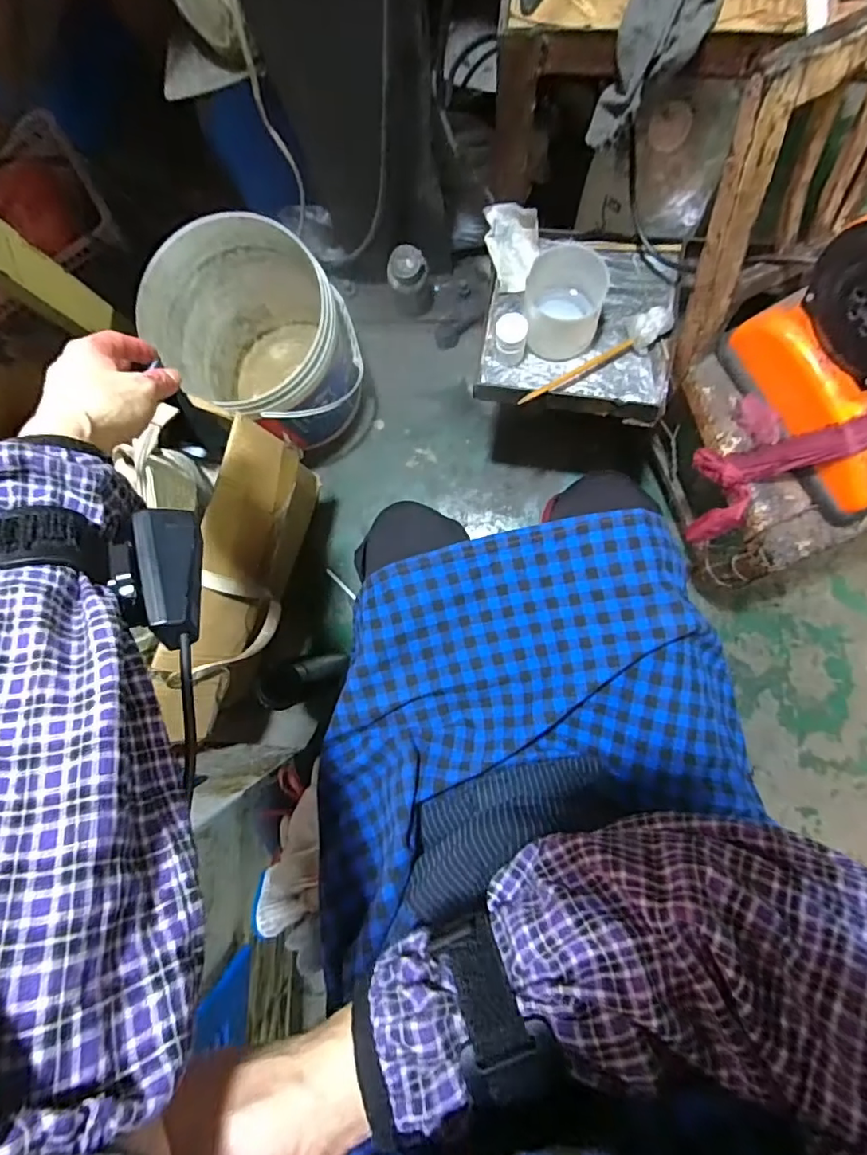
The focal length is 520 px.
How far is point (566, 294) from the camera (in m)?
0.567
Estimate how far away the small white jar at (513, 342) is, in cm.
61.2
